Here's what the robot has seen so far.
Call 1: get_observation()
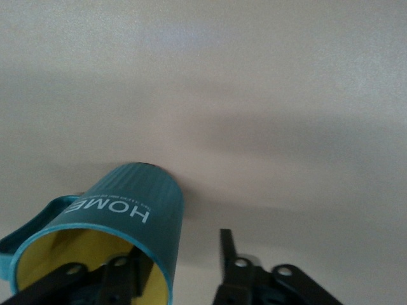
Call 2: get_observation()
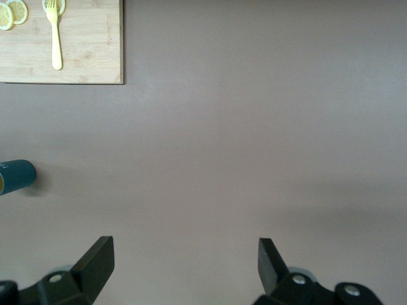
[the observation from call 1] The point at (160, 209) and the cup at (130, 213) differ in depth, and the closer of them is the cup at (130, 213).
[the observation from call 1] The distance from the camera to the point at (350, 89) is 18.1 cm.
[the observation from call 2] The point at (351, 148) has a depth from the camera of 54.5 cm.
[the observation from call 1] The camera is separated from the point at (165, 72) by 18.3 cm.
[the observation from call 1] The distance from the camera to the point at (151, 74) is 18.4 cm.
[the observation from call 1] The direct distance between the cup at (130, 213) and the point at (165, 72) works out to 10.6 cm.
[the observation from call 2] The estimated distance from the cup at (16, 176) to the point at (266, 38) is 68.3 cm.
